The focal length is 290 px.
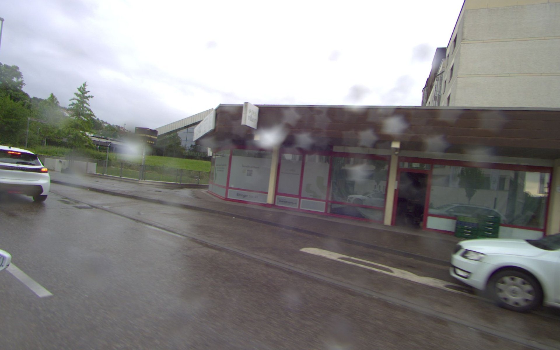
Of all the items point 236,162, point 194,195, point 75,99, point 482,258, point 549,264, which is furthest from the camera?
point 75,99

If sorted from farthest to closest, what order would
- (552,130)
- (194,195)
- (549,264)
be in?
(194,195) > (552,130) > (549,264)

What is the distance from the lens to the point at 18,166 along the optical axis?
7.49 meters

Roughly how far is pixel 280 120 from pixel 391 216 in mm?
5642

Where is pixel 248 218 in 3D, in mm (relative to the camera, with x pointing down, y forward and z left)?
(1111, 9458, 1078)

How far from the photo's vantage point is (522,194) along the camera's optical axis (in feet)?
33.0

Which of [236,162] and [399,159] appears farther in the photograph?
[236,162]

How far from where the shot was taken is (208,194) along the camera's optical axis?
17451mm

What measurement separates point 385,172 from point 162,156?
66.0m

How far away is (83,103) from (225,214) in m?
41.5

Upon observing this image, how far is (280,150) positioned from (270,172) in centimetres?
108

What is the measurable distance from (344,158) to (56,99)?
75.3 metres

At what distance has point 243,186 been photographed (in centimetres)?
1390

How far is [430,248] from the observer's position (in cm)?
771

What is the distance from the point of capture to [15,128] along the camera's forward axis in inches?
949

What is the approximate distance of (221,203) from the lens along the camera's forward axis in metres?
12.4

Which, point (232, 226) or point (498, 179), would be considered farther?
point (498, 179)

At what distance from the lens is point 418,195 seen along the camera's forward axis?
14.4 meters

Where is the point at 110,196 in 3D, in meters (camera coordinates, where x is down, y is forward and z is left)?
(0.51, 11.55, 6.83)

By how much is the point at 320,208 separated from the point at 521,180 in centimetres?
727

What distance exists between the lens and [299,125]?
34.8 feet

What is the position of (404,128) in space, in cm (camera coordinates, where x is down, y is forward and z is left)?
(-168, 928, -398)

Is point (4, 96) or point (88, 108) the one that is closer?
point (4, 96)
